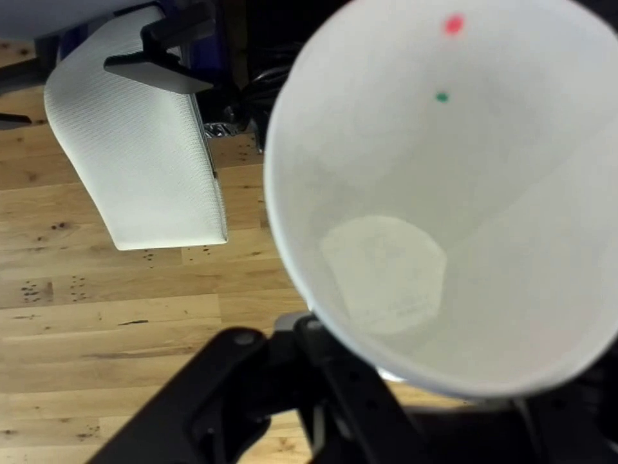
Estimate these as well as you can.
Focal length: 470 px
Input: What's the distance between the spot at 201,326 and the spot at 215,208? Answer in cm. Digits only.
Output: 69.2
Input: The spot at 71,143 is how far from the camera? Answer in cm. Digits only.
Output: 113.7
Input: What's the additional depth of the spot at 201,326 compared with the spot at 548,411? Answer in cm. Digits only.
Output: 157.8
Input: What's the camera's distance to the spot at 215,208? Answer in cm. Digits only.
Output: 111.2
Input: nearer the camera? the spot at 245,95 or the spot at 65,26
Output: spot at 65,26
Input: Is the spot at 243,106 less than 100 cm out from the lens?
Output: No.
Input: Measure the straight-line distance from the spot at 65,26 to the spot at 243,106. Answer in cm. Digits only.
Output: 46.9
